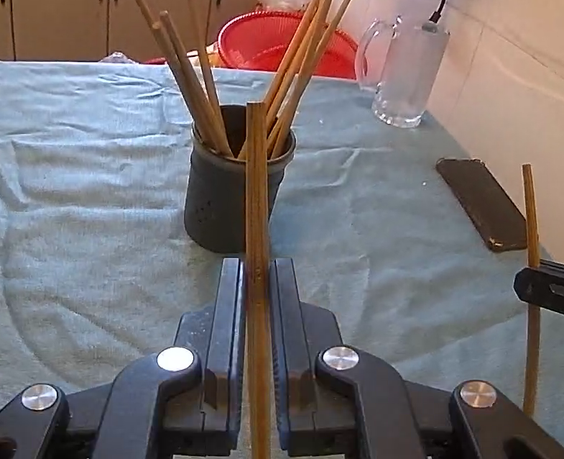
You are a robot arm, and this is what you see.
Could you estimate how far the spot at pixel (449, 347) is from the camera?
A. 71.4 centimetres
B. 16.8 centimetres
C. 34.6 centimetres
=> C. 34.6 centimetres
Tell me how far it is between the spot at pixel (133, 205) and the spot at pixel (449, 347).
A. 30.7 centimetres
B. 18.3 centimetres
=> A. 30.7 centimetres
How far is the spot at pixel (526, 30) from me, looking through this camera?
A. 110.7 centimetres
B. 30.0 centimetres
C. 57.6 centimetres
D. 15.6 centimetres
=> C. 57.6 centimetres
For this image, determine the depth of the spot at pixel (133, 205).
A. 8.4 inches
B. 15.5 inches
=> B. 15.5 inches
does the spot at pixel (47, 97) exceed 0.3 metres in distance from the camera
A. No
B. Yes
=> B. Yes
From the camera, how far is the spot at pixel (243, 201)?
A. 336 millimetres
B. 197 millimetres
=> A. 336 millimetres
